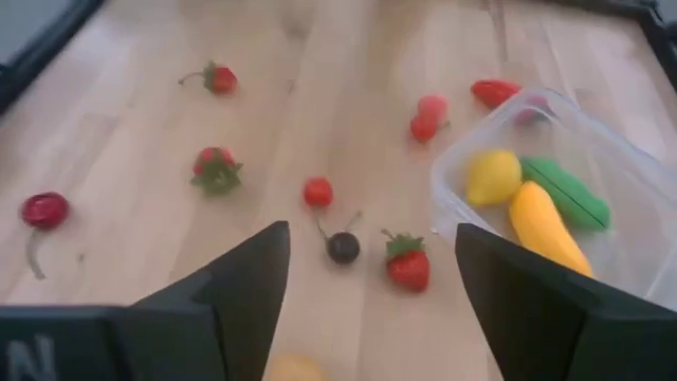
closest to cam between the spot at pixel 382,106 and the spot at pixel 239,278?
spot at pixel 239,278

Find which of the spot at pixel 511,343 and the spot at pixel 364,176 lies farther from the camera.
spot at pixel 364,176

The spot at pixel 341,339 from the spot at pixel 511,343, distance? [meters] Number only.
0.180

